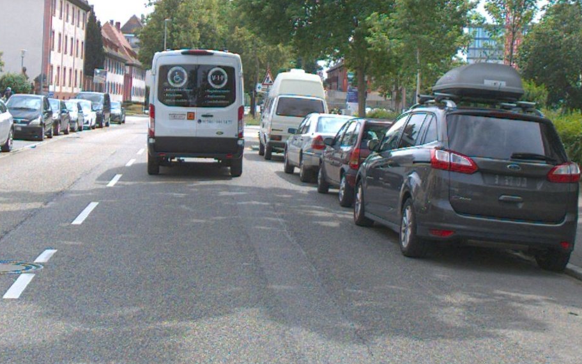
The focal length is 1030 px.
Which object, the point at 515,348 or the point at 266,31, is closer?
the point at 515,348

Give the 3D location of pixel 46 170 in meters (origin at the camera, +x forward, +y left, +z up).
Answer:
(22.30, 5.35, 0.23)

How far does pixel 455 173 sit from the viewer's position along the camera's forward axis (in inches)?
432

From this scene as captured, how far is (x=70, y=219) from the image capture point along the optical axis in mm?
13264

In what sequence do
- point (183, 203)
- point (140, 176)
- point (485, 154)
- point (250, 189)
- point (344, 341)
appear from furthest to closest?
point (140, 176) > point (250, 189) > point (183, 203) > point (485, 154) > point (344, 341)

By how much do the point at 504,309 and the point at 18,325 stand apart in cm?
393

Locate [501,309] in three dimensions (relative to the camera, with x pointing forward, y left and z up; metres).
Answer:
(8.68, -1.71, -0.98)

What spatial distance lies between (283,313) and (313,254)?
10.7ft

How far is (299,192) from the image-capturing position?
18399mm

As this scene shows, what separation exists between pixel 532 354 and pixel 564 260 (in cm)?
443

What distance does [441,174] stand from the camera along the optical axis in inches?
431

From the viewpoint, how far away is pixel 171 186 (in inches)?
734

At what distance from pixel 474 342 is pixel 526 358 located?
47 cm

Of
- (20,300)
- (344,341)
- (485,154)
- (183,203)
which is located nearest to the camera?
(344,341)

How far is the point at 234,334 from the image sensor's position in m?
6.93

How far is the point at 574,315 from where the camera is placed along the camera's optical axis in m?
8.70

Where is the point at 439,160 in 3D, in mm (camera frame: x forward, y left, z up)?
(11033, -1562, 221)

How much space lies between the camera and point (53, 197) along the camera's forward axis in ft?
53.2

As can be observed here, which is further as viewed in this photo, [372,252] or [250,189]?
[250,189]

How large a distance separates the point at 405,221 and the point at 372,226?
2371 mm

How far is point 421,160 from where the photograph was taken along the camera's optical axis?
1159 centimetres

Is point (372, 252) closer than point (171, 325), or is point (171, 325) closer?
point (171, 325)

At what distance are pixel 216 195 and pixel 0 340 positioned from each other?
10721 mm
